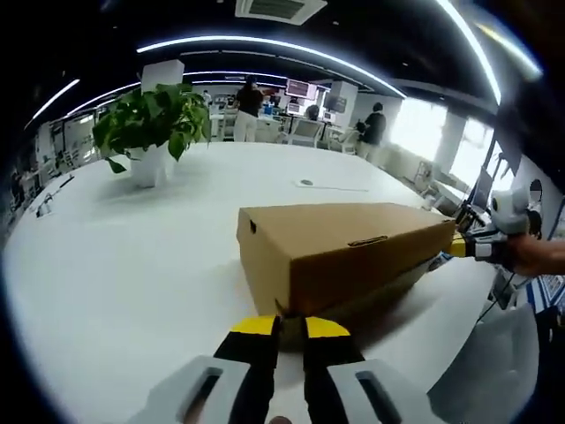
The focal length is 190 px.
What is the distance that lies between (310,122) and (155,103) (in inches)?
100.48

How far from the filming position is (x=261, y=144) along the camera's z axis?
3.117 ft

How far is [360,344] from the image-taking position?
0.643 feet

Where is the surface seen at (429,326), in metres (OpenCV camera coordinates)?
(0.236, 0.164, 0.217)

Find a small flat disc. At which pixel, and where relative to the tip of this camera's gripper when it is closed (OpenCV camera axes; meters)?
[306,183], offset (0.054, -0.197, 0.451)

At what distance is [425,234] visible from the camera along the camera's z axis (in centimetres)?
16.0

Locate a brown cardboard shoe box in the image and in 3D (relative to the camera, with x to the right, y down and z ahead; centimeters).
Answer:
[344,252], at (3.2, 1.3, 10.7)

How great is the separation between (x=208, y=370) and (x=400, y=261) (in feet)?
0.52

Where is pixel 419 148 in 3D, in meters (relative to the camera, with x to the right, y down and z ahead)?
(3.291, -2.059, 3.561)

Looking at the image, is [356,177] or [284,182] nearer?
[284,182]

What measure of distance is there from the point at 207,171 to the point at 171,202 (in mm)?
208

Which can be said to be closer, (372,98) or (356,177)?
(356,177)

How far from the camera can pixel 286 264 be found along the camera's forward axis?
99 millimetres

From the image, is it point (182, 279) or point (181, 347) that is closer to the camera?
point (181, 347)

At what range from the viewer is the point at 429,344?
0.19 metres

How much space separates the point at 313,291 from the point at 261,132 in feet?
10.03

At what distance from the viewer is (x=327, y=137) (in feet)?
10.52

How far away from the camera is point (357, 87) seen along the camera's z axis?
14.041 feet

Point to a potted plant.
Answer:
[150,124]

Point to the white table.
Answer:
[124,265]

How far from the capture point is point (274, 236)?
125mm
